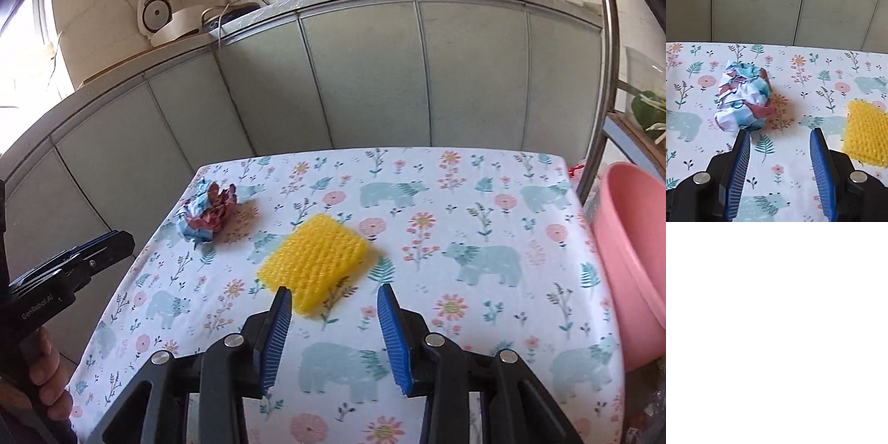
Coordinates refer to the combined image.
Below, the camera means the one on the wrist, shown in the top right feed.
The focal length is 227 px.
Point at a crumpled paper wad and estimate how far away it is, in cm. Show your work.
Position in the image: (743, 101)
Endpoints: (717, 94), (770, 102)
Size in the image = √((770 - 717)² + (102 - 94)²) = 54 px
Actual size ≈ 5.1 cm
Distance from the camera = focal length × actual size / size in the image = 227 × 5.1 / 54 = 21.4 cm
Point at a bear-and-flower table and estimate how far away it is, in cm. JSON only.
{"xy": [768, 214], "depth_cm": 16.5}
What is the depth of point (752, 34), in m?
1.048
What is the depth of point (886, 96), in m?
0.311
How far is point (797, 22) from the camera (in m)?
1.046
